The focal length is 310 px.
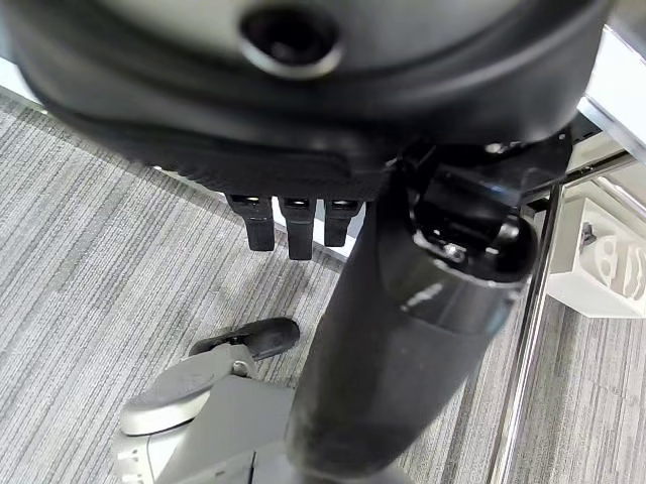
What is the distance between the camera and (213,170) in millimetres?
65

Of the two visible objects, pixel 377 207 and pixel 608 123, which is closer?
pixel 377 207

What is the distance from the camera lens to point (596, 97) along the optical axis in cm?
24.4

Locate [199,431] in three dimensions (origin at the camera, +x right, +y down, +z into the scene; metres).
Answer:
(-0.092, 0.118, 0.204)

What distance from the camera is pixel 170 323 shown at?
0.560 metres

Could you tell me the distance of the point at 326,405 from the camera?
94 millimetres

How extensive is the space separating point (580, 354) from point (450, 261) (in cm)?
102.0

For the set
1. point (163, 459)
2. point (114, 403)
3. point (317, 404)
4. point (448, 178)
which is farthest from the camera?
point (114, 403)

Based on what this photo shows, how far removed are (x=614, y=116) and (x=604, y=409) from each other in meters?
0.926

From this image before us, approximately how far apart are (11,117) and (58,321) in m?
0.377

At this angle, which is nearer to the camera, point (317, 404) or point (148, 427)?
point (317, 404)

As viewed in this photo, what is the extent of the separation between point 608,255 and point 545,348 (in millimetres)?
272

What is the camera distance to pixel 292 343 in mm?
599

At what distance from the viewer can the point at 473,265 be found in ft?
0.221

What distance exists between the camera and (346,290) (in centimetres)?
8.3

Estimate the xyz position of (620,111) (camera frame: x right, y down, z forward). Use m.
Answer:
(0.230, -0.116, 0.247)

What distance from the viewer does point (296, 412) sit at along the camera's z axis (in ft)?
0.358

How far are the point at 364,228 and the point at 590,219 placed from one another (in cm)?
88.2

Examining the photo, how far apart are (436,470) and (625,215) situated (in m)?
0.760

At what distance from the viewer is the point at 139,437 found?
232mm

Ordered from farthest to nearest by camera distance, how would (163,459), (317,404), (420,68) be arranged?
(163,459), (317,404), (420,68)

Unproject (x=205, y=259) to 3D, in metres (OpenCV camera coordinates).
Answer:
(-0.255, 0.011, 0.590)

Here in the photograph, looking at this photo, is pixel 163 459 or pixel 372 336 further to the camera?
pixel 163 459
